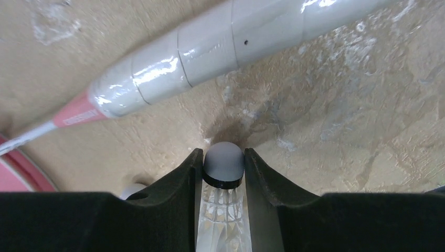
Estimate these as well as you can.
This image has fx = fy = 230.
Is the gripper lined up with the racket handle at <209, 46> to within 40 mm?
No
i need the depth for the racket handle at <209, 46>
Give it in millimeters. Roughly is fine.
90
